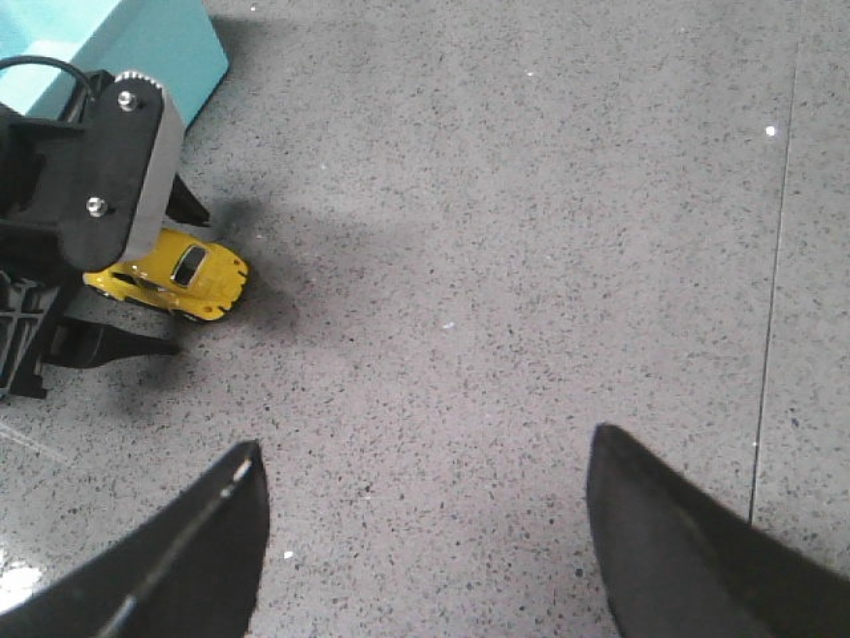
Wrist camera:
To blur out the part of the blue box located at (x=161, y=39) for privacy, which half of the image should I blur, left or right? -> left
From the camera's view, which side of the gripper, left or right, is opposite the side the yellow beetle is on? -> right
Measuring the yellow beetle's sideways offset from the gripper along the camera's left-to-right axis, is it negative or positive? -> negative
